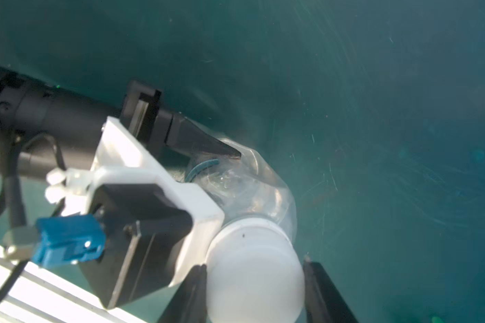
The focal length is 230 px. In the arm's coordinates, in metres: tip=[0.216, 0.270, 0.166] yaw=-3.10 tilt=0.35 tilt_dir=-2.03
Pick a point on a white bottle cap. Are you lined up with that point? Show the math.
White bottle cap: at (254, 297)
Going straight down, the gripper lands at: (248, 279)
Offset right in the image: about 0.001 m
Offset up in the image: about -0.002 m
Image right, in the arm's axes = (cos(yaw), sin(yaw)) = (cos(-3.10), sin(-3.10)) = (-0.999, -0.042)
Image up, in the arm's axes = (-sin(yaw), cos(yaw)) = (0.042, -0.999)
Move = offset right * image right + offset up * image up = 0.001 * (-0.999, -0.042) + (-0.002) * (0.042, -0.999) = (-0.001, 0.002) m
Target = tip + move = (0.216, 0.270) + (-0.001, 0.002) = (0.215, 0.272) m
Length of the move = sqrt((-0.001)^2 + 0.002^2) = 0.002 m
Lined up (within 0.02 m)? 0.002 < 0.02, so yes
